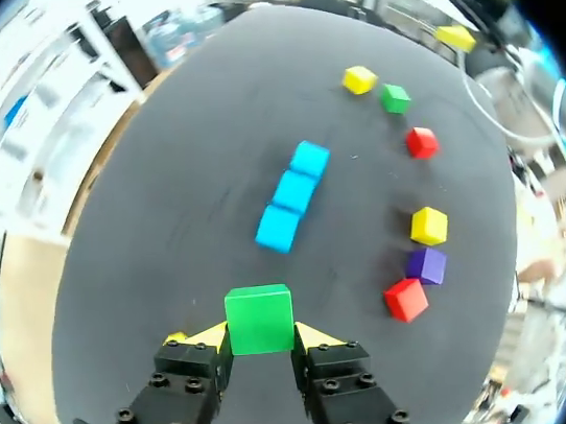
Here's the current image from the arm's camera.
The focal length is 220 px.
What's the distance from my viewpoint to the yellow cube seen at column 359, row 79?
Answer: Maybe 21.4cm.
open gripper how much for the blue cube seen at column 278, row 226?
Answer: Roughly 3.0cm.
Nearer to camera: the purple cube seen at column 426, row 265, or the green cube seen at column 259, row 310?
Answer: The green cube, I think.
